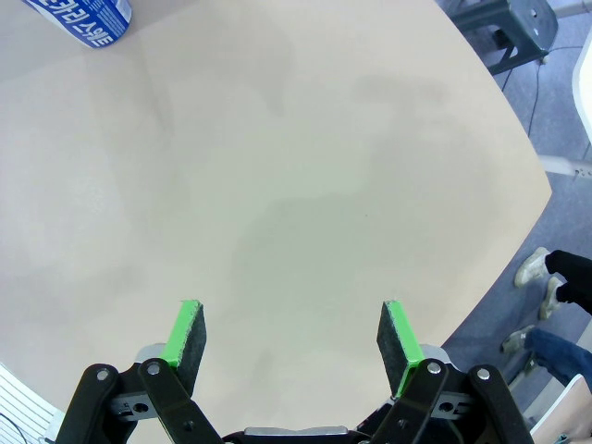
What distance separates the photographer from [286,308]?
298 millimetres

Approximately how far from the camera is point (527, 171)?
326 mm

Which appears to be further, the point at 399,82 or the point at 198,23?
the point at 399,82

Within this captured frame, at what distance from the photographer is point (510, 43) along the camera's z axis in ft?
3.765

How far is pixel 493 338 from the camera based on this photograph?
1578 mm

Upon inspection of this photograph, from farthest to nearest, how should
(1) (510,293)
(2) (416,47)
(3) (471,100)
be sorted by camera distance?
(1) (510,293) → (3) (471,100) → (2) (416,47)

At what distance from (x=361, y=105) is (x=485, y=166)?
15.4 cm

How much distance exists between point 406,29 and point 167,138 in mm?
235

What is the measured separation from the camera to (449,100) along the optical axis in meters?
0.286

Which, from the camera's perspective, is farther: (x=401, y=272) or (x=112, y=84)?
(x=401, y=272)

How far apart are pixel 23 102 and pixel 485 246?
1.598ft

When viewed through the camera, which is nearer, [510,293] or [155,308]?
[155,308]

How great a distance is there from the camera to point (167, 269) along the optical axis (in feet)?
0.877

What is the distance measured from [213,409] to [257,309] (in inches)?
5.14

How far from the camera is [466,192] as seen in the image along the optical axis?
31.2 centimetres

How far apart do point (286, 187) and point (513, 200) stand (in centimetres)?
26.6

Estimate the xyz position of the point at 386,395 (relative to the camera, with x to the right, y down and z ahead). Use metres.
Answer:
(0.106, 0.200, 0.355)

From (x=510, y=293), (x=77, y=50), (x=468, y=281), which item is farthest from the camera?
(x=510, y=293)

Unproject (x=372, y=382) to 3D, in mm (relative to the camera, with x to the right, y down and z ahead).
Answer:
(84, 174, 343)

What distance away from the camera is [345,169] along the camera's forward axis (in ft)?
0.920

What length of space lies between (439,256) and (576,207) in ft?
6.506

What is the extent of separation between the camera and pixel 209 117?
247mm

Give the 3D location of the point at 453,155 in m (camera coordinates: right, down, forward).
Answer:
(0.154, -0.072, 0.299)
